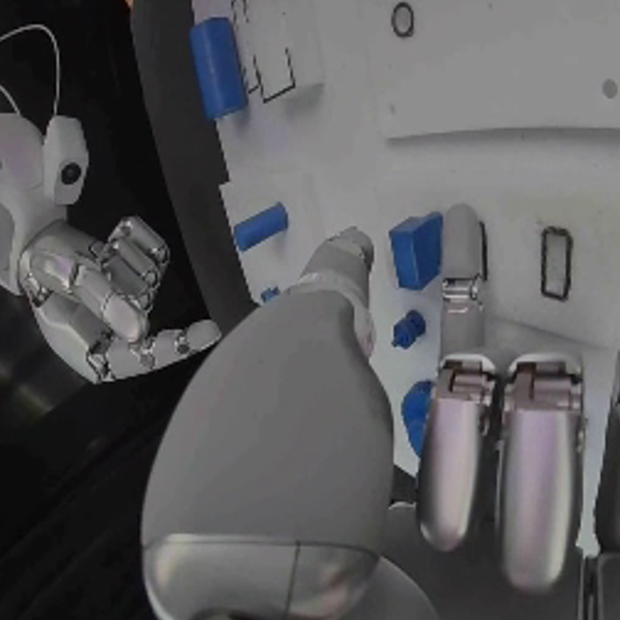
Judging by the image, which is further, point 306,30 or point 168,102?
point 168,102

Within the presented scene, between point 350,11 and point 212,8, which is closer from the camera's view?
point 350,11

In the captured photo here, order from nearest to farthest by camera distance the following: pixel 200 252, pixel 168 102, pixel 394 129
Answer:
pixel 394 129 < pixel 168 102 < pixel 200 252

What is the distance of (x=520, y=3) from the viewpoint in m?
0.075

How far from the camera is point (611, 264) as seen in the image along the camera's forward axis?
8.1 centimetres

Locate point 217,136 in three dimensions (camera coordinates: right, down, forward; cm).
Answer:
(-10.3, -14.4, 33.8)

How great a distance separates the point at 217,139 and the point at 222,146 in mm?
23

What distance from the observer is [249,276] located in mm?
351

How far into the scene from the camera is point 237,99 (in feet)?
0.784

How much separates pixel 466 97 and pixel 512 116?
0.020 meters

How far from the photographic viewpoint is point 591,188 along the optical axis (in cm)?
7.9

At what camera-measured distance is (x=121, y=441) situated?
4.242 ft

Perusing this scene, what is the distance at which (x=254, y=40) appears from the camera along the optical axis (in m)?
0.184

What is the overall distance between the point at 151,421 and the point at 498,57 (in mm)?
1605

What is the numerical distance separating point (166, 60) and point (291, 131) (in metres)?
0.321

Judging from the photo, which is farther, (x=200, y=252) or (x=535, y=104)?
(x=200, y=252)

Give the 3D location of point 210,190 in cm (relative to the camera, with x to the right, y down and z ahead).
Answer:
(-13.0, -11.9, 41.6)

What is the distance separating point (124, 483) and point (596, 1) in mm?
1378

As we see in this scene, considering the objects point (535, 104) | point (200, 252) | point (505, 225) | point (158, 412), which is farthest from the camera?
point (158, 412)

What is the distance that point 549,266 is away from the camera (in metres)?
0.102

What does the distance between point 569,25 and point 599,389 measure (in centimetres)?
12.0

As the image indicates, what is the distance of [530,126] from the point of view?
89 mm

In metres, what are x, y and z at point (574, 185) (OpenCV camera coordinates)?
(0.086, -0.035, 0.084)
